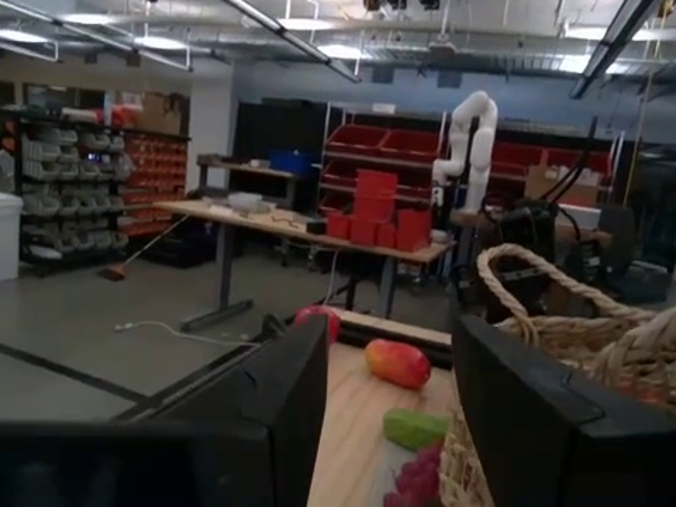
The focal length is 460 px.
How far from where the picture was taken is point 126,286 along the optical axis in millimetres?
3599

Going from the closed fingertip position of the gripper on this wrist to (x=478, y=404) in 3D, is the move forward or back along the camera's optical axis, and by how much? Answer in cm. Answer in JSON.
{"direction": "back", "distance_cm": 2.0}

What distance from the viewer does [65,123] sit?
3.671 meters

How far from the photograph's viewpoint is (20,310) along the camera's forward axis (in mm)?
2912

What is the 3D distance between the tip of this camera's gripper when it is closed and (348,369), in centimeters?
65.0

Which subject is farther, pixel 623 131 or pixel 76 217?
pixel 623 131

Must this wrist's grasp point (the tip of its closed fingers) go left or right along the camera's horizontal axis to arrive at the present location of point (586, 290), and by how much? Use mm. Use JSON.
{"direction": "right", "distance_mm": 239}

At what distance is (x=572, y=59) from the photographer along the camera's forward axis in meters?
4.147

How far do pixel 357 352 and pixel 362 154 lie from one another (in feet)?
10.668

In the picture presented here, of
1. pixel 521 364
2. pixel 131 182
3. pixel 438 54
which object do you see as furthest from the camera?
pixel 438 54

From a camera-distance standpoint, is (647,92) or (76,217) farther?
(647,92)

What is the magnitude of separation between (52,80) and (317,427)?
654.5 cm

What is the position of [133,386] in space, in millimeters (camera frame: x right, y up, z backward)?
(-968, -631, -2182)

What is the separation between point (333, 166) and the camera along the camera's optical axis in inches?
156.60

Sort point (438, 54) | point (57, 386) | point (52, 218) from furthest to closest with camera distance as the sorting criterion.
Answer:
point (438, 54)
point (52, 218)
point (57, 386)

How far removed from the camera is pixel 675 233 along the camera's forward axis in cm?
432.4

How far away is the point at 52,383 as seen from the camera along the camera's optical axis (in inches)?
83.30

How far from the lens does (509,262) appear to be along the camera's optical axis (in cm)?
58.2

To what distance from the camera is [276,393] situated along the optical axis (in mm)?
66

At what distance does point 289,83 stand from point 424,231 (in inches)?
137.95

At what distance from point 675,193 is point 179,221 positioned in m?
4.818

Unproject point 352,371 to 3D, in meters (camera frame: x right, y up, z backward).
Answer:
(0.025, -0.189, -0.732)

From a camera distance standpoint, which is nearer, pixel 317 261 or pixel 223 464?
pixel 223 464

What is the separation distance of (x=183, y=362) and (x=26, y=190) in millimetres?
2229

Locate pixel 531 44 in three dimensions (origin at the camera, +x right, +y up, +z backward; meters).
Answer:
(1.702, 1.835, -3.924)

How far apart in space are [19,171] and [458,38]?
3.803 metres

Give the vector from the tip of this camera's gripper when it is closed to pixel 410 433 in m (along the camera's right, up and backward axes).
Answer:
(0.072, -0.193, -0.426)
